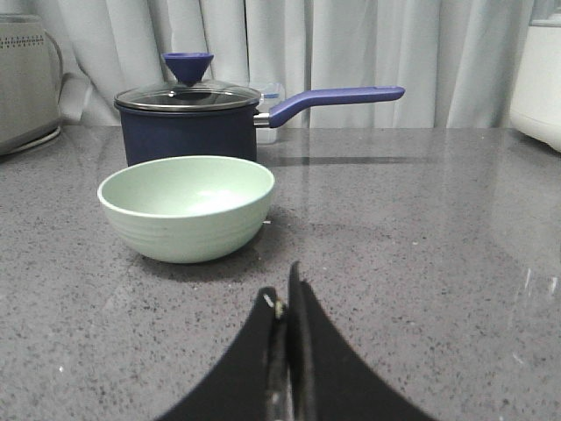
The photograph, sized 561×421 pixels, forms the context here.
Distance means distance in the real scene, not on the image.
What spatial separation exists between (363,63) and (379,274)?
492mm

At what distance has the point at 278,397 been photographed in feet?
0.25

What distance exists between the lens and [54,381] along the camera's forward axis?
22.6 cm

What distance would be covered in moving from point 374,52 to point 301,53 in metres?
0.12

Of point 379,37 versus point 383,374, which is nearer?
point 383,374

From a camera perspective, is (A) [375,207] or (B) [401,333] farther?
(A) [375,207]

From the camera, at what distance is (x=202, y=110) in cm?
44.8

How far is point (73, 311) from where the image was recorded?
0.28 metres

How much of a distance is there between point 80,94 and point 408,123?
1.888 feet

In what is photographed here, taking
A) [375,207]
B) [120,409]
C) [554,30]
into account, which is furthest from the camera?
[554,30]

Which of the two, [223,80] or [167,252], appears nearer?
[167,252]

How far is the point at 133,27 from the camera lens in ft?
2.28

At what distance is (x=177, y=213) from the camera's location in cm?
38.9

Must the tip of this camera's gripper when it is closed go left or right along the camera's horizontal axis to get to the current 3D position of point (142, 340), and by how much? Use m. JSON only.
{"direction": "left", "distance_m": 0.082}

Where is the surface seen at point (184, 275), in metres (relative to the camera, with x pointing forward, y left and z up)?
(0.318, 0.069, -0.056)

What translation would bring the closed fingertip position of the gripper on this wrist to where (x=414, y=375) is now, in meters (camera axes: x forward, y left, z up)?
(0.112, -0.069, -0.060)

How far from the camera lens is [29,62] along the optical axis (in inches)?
23.78

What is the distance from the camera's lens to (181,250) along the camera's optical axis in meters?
0.29

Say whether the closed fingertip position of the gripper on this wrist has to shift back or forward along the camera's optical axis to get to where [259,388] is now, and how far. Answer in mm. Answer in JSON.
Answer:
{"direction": "back", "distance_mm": 47}

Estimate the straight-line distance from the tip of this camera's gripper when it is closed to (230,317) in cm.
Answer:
16.6

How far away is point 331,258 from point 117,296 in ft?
0.53

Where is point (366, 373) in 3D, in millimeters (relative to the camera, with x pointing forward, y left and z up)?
(73, -15, -29)

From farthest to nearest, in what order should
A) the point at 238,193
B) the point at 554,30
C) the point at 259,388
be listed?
1. the point at 554,30
2. the point at 238,193
3. the point at 259,388

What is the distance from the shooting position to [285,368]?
0.311ft

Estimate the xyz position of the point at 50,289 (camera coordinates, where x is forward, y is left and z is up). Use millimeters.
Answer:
(302, 158, -62)

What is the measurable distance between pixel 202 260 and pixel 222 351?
0.278ft
